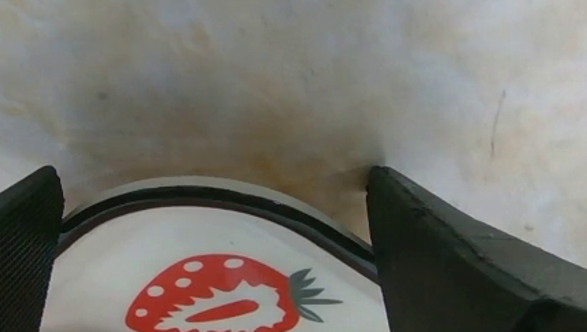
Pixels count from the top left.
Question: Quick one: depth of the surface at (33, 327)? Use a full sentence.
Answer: Along the camera's viewing axis, the surface at (33, 327) is 4.8 inches out.

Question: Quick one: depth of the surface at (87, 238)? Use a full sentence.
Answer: Along the camera's viewing axis, the surface at (87, 238) is 6.3 inches out.

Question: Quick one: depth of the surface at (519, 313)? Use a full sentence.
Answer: Along the camera's viewing axis, the surface at (519, 313) is 3.3 inches out.

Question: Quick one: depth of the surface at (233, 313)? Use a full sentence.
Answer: Along the camera's viewing axis, the surface at (233, 313) is 7.1 inches out.

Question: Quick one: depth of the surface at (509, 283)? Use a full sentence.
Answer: Along the camera's viewing axis, the surface at (509, 283) is 3.4 inches out.

